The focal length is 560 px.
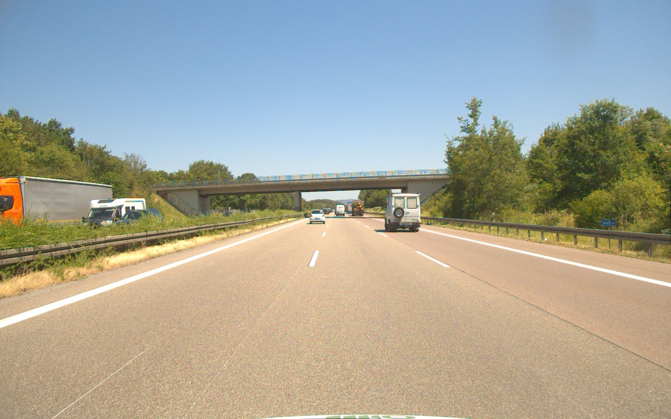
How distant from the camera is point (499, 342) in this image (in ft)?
21.7

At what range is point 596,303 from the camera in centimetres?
915

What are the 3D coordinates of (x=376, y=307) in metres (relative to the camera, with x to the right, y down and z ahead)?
(0.56, 1.54, 8.98)

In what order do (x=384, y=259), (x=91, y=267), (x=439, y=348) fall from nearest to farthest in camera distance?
(x=439, y=348)
(x=91, y=267)
(x=384, y=259)

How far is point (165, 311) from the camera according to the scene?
8571 millimetres

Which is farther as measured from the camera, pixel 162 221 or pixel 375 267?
pixel 162 221

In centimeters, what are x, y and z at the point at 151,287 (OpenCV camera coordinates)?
(-381, 156, 1133)

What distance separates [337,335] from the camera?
693 cm

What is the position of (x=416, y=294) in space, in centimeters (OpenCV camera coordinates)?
(136, 152, 1022)

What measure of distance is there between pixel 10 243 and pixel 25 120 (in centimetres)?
7291

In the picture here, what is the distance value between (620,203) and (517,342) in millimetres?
26196

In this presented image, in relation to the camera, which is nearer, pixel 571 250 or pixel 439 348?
pixel 439 348

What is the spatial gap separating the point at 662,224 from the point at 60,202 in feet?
118

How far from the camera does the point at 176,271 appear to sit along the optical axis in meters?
14.3

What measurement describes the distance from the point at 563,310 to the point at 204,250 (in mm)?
15400

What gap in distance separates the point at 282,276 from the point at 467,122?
159ft

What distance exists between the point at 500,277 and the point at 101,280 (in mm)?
8928

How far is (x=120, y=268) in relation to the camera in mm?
15453

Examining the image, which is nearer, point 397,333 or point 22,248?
point 397,333

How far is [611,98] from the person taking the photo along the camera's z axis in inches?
1815

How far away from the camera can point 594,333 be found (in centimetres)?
694

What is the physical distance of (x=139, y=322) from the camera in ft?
25.5

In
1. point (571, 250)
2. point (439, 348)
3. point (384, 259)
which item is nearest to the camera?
point (439, 348)
